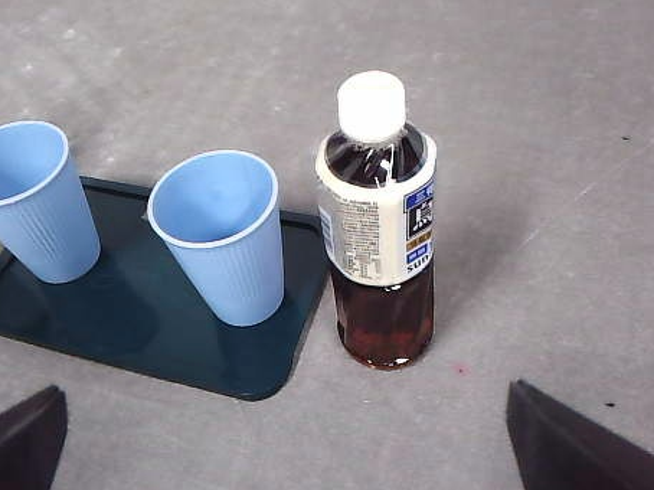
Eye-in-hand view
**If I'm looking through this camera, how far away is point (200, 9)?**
Estimated at 73 cm.

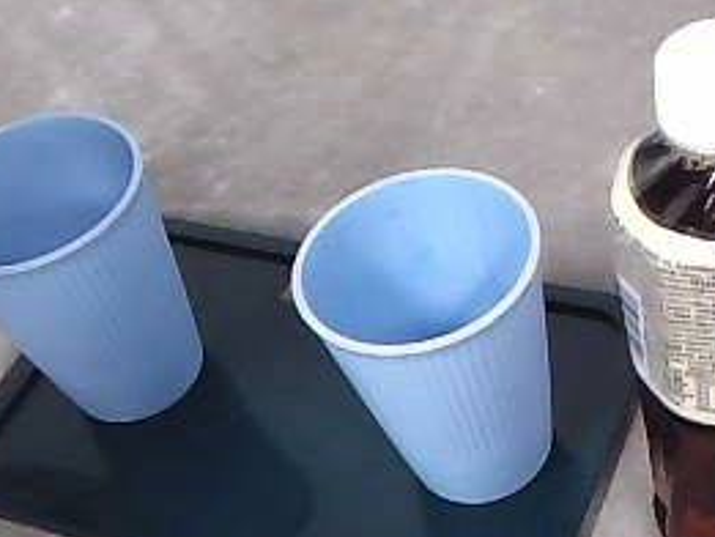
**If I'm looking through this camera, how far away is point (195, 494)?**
Estimated at 49 cm.

